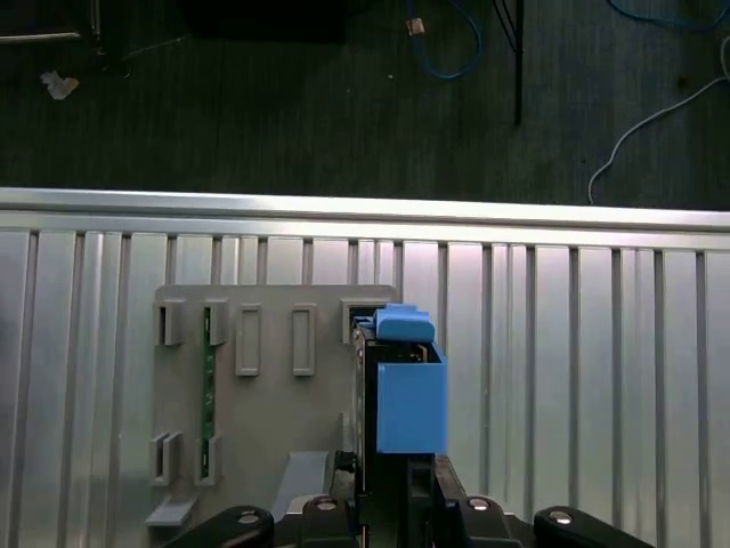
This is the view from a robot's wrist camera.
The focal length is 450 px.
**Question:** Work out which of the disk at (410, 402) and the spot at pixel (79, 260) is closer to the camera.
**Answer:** disk at (410, 402)

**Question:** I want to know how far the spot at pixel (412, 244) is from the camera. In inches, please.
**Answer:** 15.8

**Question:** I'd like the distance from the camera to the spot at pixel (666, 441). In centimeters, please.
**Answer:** 39.9

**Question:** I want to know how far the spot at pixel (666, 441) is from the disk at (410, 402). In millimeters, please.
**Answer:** 392

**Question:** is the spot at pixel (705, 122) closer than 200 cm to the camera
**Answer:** yes

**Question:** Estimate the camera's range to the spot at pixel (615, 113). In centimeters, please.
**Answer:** 129.2

